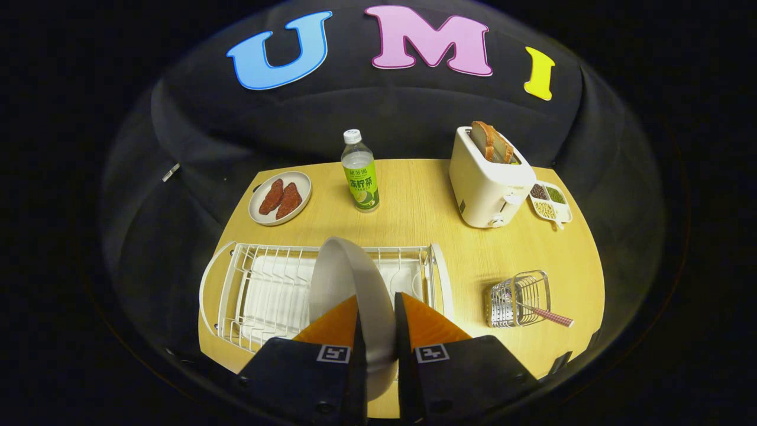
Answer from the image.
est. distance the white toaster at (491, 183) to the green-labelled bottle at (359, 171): 23.7 cm
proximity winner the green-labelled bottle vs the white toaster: The white toaster
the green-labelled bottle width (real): 5.9 cm
